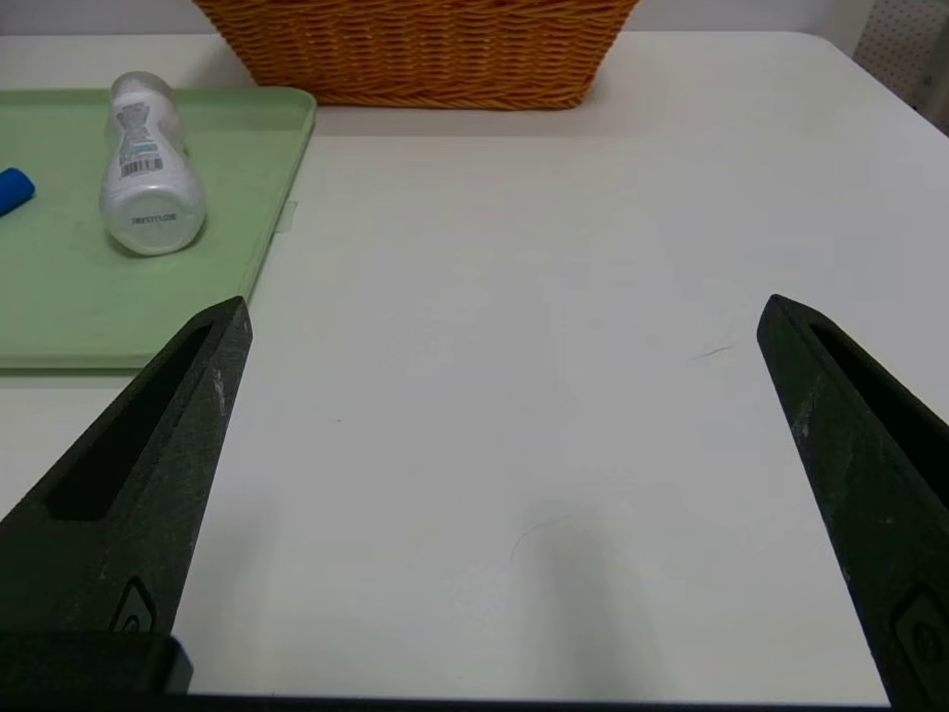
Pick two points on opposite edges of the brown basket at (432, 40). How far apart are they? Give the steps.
Real span ~ 24.2 cm
Edge pixels: (226, 41), (613, 41)
Span in pixels = 613 - 226 = 387 px
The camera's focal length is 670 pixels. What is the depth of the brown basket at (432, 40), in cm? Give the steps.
Distance from the camera = focal length * real span / span in pixels = 670 * 24.2 / 387 = 41.9 cm
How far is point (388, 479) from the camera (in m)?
0.225
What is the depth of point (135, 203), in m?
0.299
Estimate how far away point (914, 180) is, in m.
0.375
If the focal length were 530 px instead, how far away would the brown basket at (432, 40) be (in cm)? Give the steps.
Distance from the camera = focal length * real span / span in pixels = 530 * 24.2 / 387 = 33.1 cm
